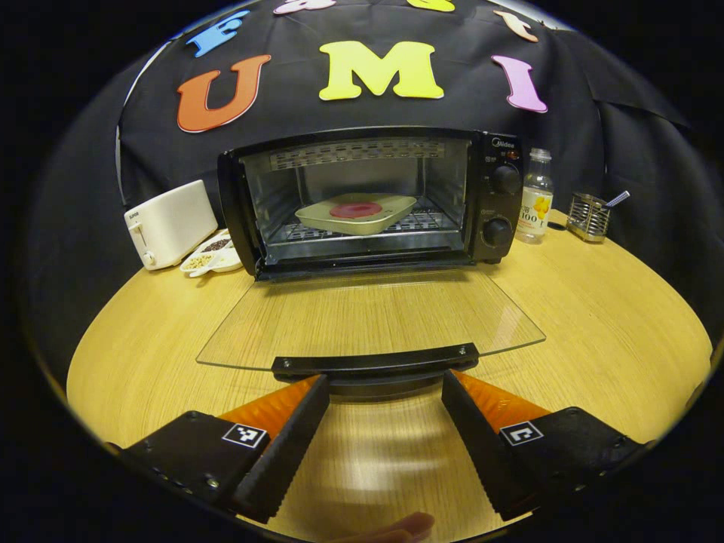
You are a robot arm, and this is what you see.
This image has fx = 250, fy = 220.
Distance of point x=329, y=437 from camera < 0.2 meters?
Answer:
Yes.
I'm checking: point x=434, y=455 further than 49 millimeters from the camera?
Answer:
Yes.
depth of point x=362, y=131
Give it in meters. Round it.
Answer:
About 0.19 meters.
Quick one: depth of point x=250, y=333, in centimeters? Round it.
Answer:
About 23 centimeters.
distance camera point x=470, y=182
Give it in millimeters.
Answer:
About 215 millimeters.
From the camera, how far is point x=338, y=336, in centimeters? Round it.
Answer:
About 21 centimeters.
